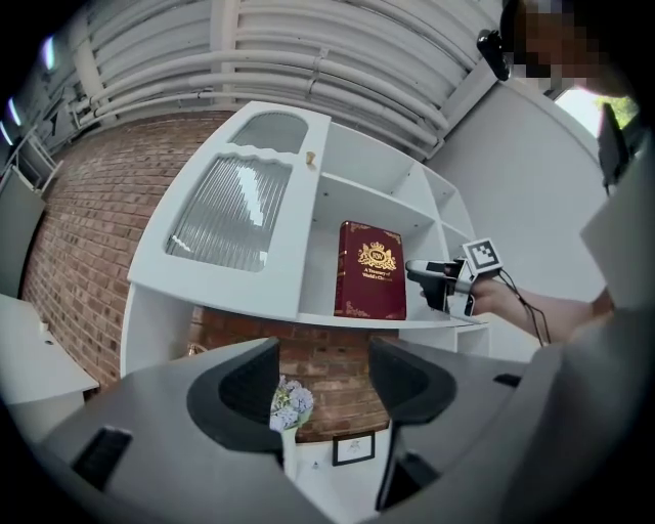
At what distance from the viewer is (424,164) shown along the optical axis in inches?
49.34

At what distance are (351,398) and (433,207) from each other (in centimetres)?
76.0

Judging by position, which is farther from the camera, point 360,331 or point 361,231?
point 360,331

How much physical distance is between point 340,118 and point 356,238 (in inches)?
44.62

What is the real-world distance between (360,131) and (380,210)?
110.1cm

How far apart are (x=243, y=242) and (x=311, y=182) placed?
180 millimetres

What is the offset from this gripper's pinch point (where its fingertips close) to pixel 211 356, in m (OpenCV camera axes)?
(-0.059, -0.011, -0.057)

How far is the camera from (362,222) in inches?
19.50

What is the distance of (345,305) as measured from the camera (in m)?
0.291

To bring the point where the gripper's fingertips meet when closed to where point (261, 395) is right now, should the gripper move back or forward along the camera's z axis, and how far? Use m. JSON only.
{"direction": "back", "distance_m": 0.048}

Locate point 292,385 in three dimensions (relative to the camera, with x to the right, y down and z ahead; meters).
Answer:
(-0.092, 0.333, 0.344)

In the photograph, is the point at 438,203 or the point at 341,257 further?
the point at 438,203

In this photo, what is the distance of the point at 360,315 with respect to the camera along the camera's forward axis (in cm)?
29.0

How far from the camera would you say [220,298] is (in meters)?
0.190

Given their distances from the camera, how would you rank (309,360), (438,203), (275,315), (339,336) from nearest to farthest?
(275,315) → (309,360) → (339,336) → (438,203)

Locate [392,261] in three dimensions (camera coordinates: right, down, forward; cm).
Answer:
(15.8, 0.0, 35.4)

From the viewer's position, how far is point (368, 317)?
0.958 feet

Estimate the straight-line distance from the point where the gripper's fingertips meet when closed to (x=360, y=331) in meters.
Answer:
0.518

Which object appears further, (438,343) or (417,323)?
(438,343)

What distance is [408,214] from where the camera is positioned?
16.91 inches

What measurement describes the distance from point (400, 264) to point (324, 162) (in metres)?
0.537

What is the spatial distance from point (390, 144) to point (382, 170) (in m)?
0.865

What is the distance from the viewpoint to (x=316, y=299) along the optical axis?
489 millimetres

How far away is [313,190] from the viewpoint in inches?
11.48

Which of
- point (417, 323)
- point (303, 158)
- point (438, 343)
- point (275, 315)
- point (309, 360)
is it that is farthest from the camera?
point (309, 360)

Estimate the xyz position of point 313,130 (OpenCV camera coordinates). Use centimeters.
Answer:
(-3.8, -38.6, 37.4)

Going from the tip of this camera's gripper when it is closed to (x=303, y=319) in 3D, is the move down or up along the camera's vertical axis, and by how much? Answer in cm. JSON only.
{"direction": "down", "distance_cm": 3.8}
